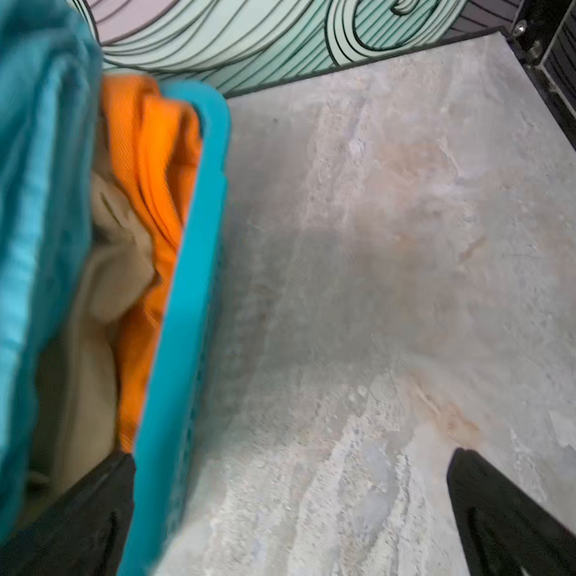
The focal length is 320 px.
The three-part move needed to put the fingertips on the turquoise basket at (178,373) is 0.04 meters left, 0.01 meters up and 0.03 meters forward.
